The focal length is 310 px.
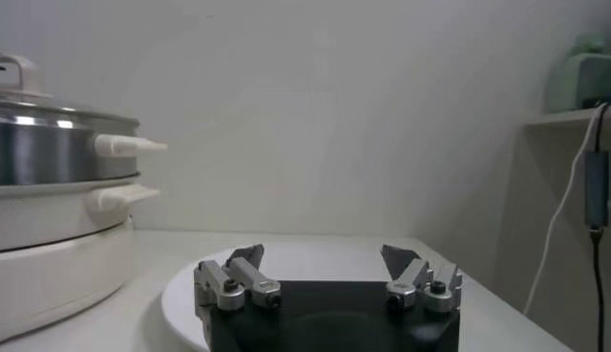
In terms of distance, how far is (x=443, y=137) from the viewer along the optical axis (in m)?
0.705

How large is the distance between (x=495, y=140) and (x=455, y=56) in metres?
0.210

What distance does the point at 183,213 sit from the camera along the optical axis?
696 mm

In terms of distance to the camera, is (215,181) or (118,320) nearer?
(118,320)

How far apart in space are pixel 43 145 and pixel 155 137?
0.400 meters

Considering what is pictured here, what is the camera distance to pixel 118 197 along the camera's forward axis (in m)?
0.342

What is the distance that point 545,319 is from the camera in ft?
2.447

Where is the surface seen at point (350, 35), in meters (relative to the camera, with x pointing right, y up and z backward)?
(0.090, 0.303, -0.669)

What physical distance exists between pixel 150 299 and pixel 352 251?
358 mm

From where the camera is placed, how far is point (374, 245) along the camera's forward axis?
64.9 cm

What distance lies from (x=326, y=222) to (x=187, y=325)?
45.3 centimetres

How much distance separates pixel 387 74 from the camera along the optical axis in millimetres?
682

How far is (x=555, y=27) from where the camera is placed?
68.6 centimetres

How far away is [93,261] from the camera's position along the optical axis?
342 mm

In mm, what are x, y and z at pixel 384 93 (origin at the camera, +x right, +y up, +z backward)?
(165, 184, -687)

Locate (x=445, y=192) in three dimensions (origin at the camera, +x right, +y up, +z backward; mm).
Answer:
(315, -35, -721)

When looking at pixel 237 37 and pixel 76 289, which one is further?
pixel 237 37

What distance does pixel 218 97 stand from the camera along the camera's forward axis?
0.674 meters

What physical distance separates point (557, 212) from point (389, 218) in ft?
1.288

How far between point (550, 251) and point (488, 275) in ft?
0.500

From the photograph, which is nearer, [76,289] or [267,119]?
[76,289]
